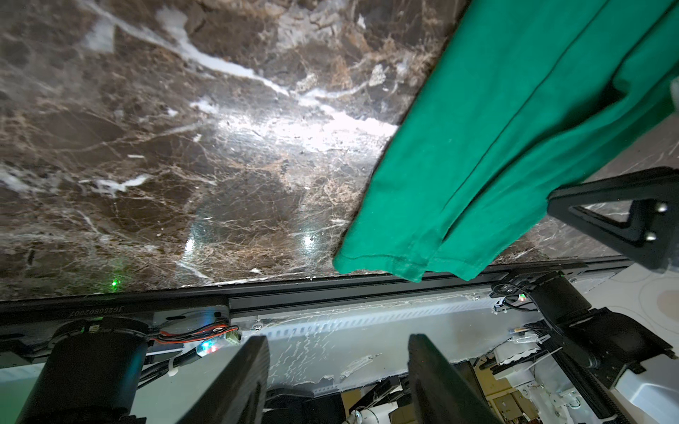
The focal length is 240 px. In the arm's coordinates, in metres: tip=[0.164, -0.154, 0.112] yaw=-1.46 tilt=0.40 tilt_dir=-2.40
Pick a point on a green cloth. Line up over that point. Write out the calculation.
Green cloth: at (545, 89)
Going straight down, the gripper lands at: (301, 179)
Gap right in the image ≈ 0.169 m
Gap up in the image ≈ 0.045 m
Image right, in the arm's axes = (cos(yaw), sin(yaw)) = (cos(-1.46), sin(-1.46)) = (0.111, -0.994)
Image up, in the arm's axes = (-sin(yaw), cos(yaw)) = (0.994, 0.111)
Move = gap right * image right + gap up * image up = 0.169 * (0.111, -0.994) + 0.045 * (0.994, 0.111) = (0.063, -0.163) m
Goal = tip + move = (0.164, -0.154) + (0.063, -0.163) = (0.227, -0.317) m
Distance to move = sqrt(0.063^2 + (-0.163)^2) = 0.175 m
Lined up to begin with (within 0.02 m)? 0.175 >= 0.02, so no
